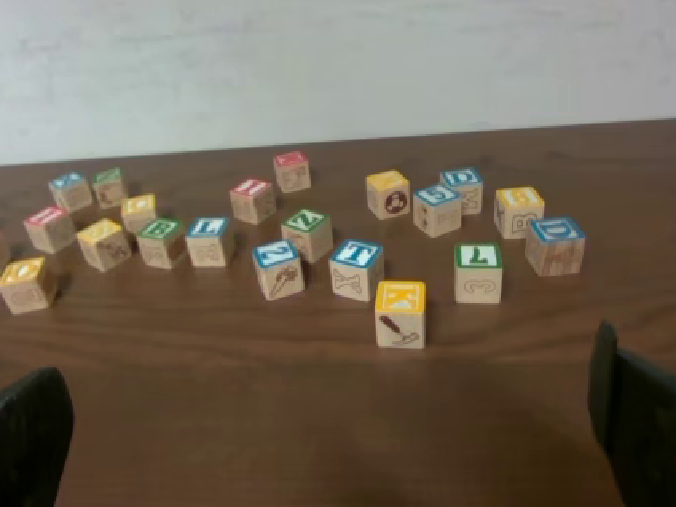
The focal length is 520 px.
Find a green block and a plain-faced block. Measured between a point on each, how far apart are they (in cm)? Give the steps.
Green block: at (474, 254), depth ≈ 35.0 cm
Plain-faced block: at (555, 241), depth ≈ 35.3 cm
Gap in the image plane ≈ 5.8 cm
Depth gap = 35.3 - 35.0 = 0.3 cm
Distance = √(gap in the image plane² + depth gap²) = √(5.8² + 0.3²) = 5.8 cm
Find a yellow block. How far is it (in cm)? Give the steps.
Location: (399, 294)
Edge pixels: (377, 297), (424, 297)
Size in pixels = 424 - 377 = 47 px
Actual size ≈ 2.9 cm
Distance = focal length · actual size / size in pixels = 520 · 2.9 / 47 = 32.1 cm
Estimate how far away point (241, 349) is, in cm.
34.2
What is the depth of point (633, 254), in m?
0.377
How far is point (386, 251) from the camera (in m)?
0.416
